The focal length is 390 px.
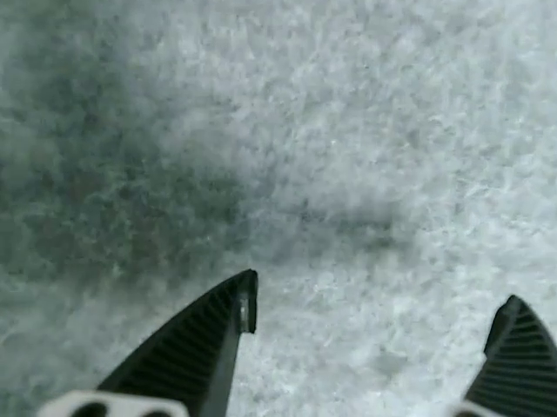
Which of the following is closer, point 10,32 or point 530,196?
point 10,32

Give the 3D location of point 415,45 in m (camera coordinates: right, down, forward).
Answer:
(0.045, -0.058, 0.140)

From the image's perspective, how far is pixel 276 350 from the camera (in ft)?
0.45

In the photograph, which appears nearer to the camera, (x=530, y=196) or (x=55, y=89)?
(x=55, y=89)

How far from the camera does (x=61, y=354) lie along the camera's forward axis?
0.13 metres

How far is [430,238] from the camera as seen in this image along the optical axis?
14.3 centimetres

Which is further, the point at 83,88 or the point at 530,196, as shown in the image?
the point at 530,196

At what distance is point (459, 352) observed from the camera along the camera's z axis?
146mm

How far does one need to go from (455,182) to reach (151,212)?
0.11 metres

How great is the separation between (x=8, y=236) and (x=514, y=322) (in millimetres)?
149

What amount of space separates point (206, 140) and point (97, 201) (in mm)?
40

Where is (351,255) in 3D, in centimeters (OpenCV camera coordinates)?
(2.2, 1.7, 14.0)

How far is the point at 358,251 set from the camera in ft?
0.46

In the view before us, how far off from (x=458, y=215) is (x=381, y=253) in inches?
1.24

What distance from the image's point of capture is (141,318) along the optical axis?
13.0cm

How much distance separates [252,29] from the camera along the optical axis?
0.13 m

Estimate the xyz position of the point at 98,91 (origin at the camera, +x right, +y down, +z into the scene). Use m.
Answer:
(-0.061, -0.038, 0.127)

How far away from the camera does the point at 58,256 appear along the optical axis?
12.6cm

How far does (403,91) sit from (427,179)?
0.107 ft

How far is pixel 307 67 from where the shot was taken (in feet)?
0.45
